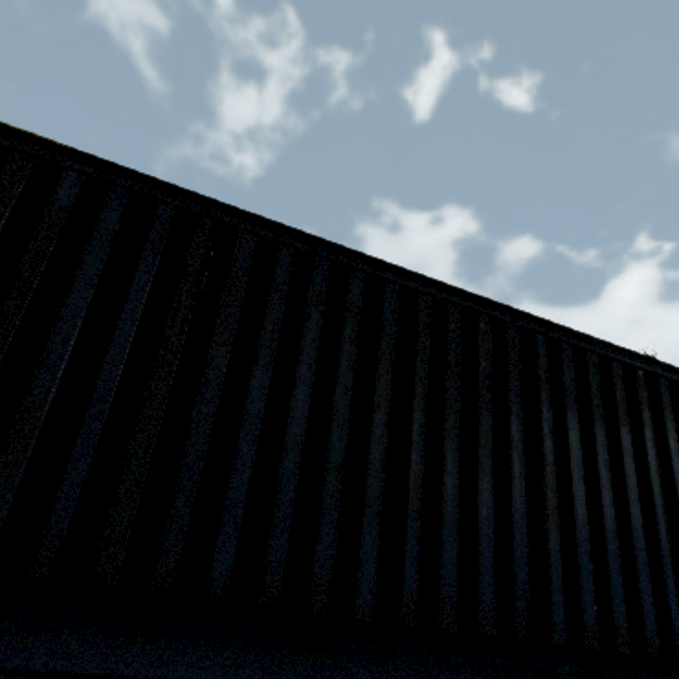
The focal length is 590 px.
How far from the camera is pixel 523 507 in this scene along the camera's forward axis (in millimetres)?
4263

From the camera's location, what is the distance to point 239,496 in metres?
3.59

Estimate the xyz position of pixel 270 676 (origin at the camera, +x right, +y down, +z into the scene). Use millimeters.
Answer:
(-222, 1109, 1878)

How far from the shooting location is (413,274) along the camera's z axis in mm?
4962

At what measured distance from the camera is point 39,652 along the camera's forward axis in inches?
67.7

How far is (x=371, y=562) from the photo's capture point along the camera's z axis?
144 inches

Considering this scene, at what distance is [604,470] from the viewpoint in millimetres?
4724

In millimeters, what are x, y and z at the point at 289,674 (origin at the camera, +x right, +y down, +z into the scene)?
(-164, 1118, 1898)

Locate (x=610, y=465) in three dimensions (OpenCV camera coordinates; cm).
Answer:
(234, 110, 480)

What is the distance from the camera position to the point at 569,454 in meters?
4.67

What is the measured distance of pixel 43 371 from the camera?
11.7ft

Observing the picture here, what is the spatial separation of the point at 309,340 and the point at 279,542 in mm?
1447

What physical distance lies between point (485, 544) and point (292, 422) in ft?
5.30

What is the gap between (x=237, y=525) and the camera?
350cm
